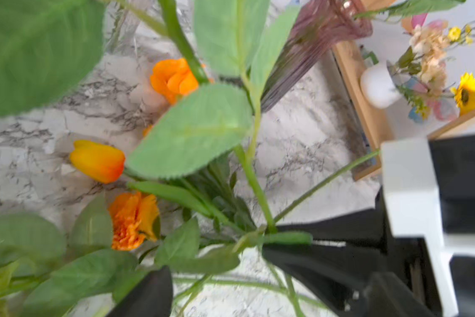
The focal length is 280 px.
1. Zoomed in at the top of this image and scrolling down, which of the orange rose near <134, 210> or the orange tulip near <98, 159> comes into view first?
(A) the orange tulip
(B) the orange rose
A
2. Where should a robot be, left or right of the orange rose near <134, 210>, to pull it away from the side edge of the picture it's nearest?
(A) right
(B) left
A
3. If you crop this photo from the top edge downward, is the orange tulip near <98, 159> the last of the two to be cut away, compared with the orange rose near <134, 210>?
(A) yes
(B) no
B
